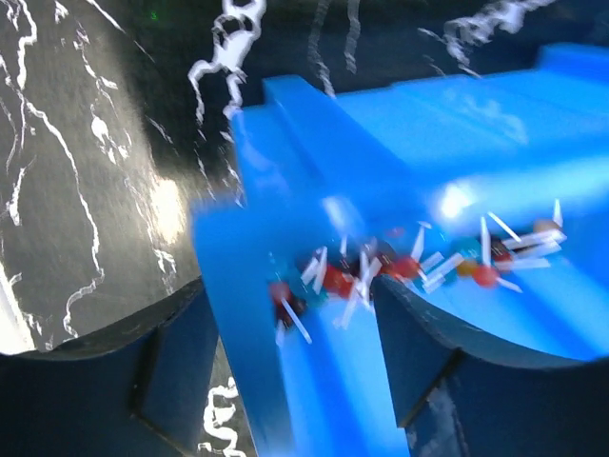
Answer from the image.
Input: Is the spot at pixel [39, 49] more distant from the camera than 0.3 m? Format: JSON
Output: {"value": false}
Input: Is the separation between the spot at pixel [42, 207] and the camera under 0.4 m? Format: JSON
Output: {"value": true}
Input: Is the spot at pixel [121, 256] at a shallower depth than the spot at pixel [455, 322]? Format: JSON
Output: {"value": false}
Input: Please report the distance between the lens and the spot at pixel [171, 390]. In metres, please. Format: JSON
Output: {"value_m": 0.099}
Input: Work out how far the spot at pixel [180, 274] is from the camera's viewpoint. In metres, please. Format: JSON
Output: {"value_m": 0.202}
